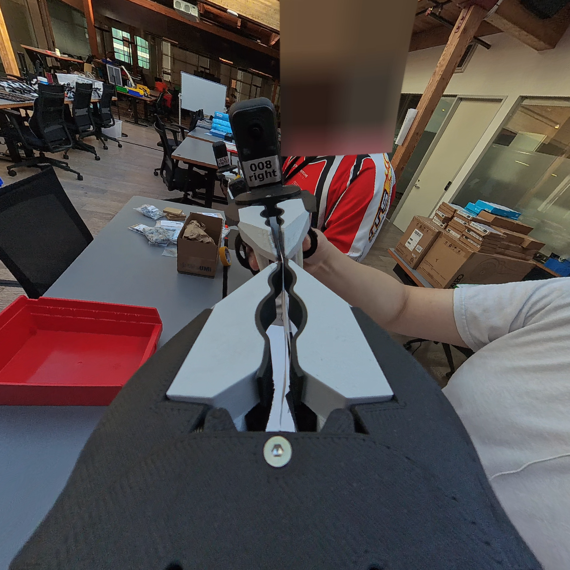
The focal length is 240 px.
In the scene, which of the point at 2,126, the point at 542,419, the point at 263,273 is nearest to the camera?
the point at 263,273

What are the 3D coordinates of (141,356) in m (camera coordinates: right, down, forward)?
(-0.364, 0.181, 0.605)

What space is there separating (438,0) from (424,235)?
4.003 metres

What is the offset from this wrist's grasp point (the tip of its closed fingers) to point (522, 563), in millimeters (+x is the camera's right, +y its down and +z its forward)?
(40, 61, -113)

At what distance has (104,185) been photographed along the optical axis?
126.81 inches

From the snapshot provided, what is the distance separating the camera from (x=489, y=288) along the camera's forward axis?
38.3cm

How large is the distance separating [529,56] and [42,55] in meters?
8.537

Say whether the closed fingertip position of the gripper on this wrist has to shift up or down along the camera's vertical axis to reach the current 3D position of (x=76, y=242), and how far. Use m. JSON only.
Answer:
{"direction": "up", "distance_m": 0.187}

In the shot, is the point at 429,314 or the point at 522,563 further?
the point at 429,314

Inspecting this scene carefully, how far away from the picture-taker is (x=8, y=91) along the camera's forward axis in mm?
2805

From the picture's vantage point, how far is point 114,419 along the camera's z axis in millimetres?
60

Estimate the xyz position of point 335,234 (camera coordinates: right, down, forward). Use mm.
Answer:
(157, -159, 746)

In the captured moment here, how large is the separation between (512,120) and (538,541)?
5131 mm

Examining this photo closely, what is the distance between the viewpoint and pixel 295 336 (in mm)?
88

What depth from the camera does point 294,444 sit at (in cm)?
5.1

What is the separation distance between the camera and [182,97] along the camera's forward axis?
194.26 inches

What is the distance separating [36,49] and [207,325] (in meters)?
8.187

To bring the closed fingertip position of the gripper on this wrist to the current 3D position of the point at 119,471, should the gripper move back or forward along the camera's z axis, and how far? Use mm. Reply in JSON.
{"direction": "back", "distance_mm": 102}

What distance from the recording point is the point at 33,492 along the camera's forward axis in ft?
1.259

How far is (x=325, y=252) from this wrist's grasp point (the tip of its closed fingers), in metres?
0.204

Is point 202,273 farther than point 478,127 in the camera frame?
No

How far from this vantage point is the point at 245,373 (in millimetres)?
71

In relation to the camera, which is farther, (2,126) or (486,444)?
(2,126)

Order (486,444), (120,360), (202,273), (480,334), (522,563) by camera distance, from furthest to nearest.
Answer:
(202,273), (120,360), (480,334), (486,444), (522,563)

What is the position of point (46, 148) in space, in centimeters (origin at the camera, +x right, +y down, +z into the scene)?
(-270.8, -154.9, 271.5)

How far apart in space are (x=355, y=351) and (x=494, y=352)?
0.403 metres

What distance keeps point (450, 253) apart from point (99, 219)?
3301 mm
